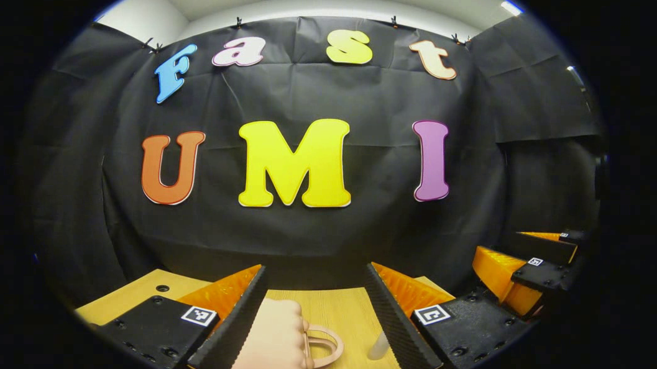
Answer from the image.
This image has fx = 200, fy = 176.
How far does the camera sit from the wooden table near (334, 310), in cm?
~45.1 centimeters

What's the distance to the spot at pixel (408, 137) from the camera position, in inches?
~22.9 inches

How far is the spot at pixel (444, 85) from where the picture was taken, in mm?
~600 millimeters

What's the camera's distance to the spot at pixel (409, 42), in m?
~0.615 meters

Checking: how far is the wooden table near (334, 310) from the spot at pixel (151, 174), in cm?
~79.1 centimeters

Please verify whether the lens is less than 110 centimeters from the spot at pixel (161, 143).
Yep

